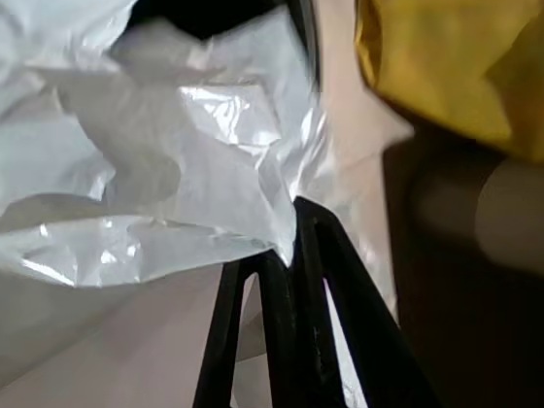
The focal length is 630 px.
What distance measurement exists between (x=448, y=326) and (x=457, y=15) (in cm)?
45.6

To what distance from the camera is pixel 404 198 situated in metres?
0.81

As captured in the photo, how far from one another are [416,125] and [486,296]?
0.33m

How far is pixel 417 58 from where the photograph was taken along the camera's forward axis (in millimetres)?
702

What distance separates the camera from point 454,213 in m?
0.78

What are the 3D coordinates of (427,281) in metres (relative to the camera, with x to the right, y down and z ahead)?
(0.207, 0.105, 0.876)

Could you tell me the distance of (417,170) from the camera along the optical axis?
818 millimetres

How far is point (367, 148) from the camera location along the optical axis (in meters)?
0.76

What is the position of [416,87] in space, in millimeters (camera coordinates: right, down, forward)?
(154, -126, 721)

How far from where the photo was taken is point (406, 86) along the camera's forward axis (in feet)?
2.38

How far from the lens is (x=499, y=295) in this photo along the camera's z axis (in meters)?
1.00

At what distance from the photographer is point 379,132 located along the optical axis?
0.77 meters

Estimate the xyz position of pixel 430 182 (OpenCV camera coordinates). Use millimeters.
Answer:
(190, -26, 797)

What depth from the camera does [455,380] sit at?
94.9cm

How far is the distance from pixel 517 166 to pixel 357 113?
184mm
